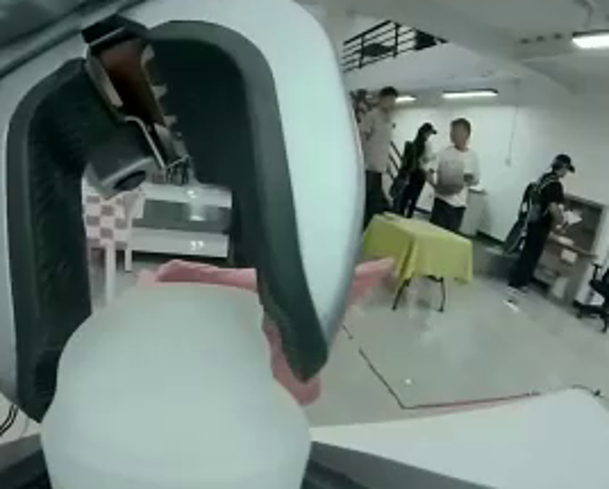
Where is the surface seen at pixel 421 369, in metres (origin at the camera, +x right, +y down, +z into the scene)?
(0.823, 0.819, 2.378)

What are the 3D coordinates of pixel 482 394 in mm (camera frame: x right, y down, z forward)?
(1234, 946, 2254)

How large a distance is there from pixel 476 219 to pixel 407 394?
5.036 m

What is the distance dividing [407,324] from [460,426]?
8.423ft

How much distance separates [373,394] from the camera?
2009 mm

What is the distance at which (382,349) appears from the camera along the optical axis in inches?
99.47

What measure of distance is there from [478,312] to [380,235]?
1.304 meters

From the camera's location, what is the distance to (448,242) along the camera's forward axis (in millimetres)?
3140

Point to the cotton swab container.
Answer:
(173, 474)

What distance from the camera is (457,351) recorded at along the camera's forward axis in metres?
2.740

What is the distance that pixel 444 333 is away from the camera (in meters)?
2.979

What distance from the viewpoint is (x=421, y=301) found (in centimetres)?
354.9

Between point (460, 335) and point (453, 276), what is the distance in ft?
1.700

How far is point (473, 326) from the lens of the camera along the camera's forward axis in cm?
326.0

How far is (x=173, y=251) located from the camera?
3213 millimetres
